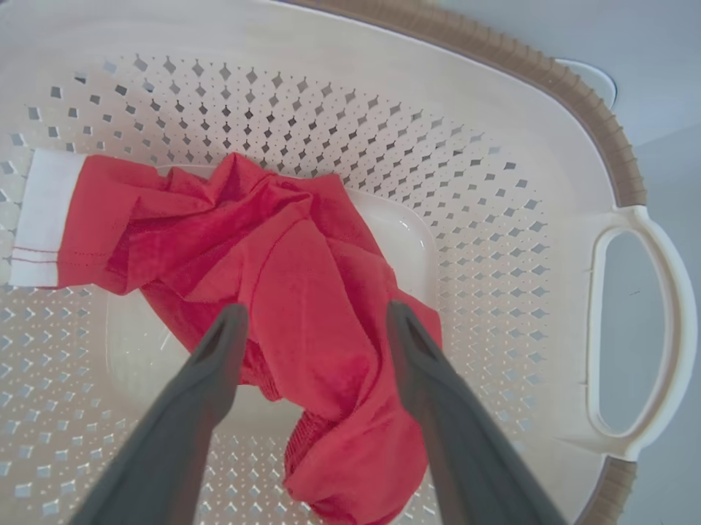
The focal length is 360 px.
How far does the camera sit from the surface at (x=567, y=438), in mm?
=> roughly 150 millimeters
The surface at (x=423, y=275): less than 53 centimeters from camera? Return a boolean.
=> true
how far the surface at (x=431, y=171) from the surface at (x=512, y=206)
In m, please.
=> roughly 0.050 meters
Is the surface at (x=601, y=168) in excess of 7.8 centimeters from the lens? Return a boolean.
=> true
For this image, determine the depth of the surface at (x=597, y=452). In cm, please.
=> roughly 13.7 centimeters
